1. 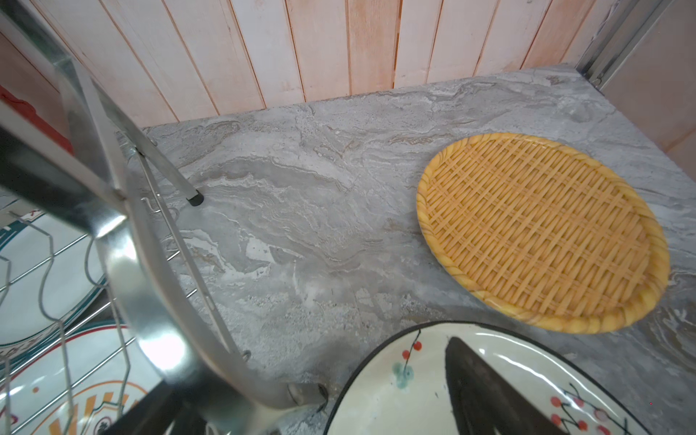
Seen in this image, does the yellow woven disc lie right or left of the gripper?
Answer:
right
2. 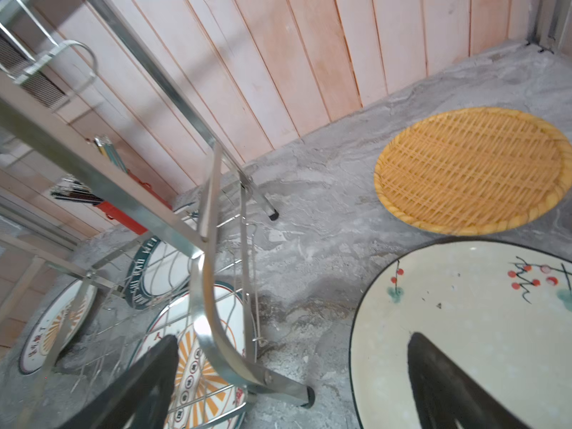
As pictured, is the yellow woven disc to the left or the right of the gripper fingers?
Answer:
right
